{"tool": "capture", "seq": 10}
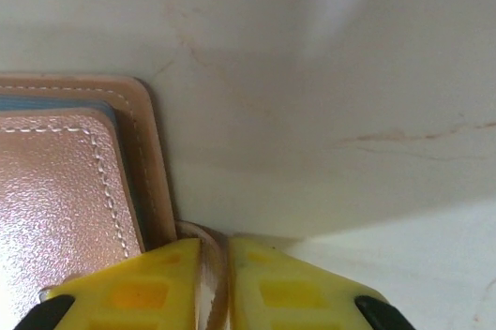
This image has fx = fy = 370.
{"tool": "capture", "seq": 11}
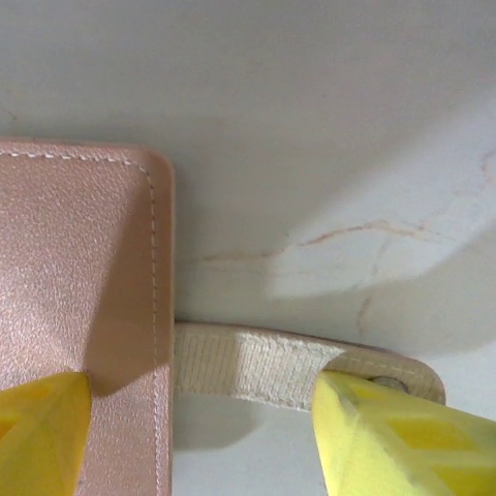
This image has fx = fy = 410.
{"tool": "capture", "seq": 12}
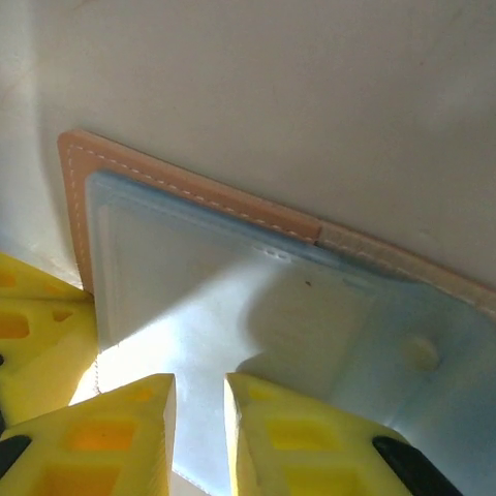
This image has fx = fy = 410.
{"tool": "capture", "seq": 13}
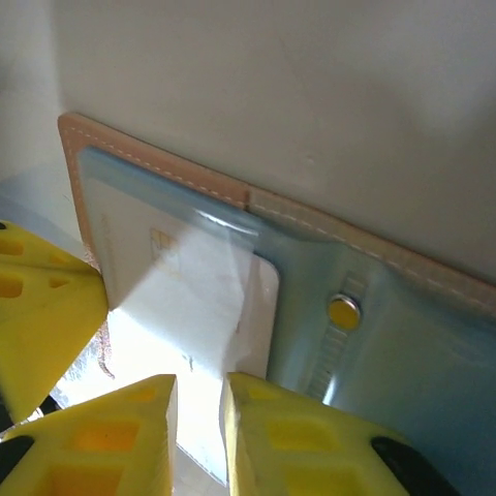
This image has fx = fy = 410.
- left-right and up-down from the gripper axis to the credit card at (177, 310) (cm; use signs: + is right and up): -0.6, 1.3
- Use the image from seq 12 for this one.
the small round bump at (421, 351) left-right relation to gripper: right
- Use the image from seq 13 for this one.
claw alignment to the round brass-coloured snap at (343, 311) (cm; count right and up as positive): 2.3, 3.2
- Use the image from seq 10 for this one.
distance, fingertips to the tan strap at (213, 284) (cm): 0.7
